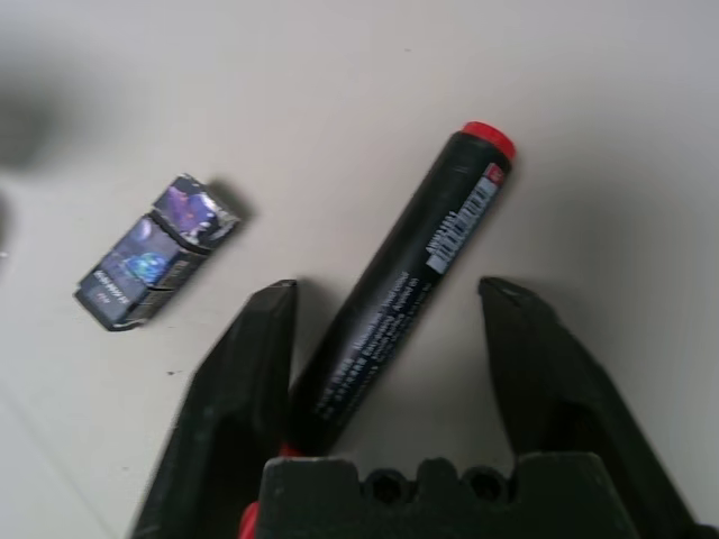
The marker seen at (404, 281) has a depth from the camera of 10.9 cm.
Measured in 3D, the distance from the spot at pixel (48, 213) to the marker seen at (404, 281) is 10.5 cm.
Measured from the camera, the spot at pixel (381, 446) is 12.1 cm away.
